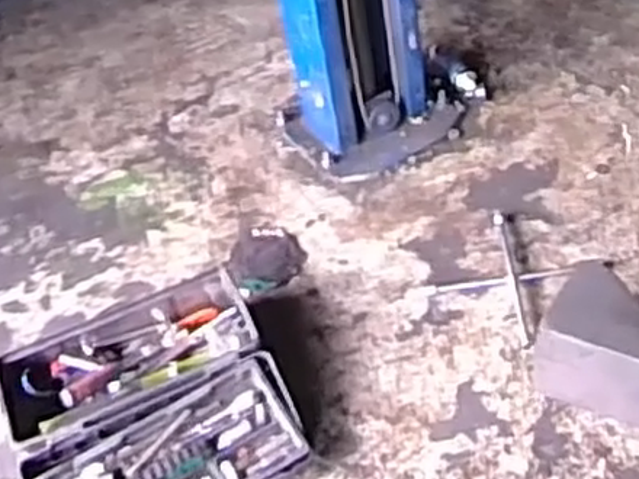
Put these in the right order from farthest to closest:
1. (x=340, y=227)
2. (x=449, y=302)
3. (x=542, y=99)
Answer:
(x=542, y=99)
(x=340, y=227)
(x=449, y=302)

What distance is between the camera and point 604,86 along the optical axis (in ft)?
8.02

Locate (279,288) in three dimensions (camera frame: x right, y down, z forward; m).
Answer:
(-0.075, 0.101, 2.107)

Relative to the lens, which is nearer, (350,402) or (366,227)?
(350,402)

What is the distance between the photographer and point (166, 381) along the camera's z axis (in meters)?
1.89

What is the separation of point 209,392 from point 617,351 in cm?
74.6

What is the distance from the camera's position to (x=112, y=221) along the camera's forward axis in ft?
7.76

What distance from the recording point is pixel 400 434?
181.0 cm

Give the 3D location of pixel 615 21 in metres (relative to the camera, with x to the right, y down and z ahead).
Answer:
(0.840, -0.627, 2.591)

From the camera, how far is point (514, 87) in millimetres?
2497

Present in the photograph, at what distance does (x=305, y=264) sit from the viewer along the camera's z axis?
2.16m

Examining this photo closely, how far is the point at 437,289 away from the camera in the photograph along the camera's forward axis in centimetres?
206.1

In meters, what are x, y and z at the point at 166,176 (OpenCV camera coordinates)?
(-0.357, -0.158, 2.451)

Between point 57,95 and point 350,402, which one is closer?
point 350,402

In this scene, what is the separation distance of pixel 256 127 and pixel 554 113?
0.77m

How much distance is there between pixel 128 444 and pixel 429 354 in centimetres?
56.3

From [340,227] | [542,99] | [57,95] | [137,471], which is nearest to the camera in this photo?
[137,471]

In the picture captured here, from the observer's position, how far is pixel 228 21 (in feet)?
9.51

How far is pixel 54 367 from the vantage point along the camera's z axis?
196.1 centimetres

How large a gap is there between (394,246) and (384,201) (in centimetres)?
14.5

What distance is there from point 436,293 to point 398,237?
189 mm

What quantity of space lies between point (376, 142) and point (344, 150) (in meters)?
0.08
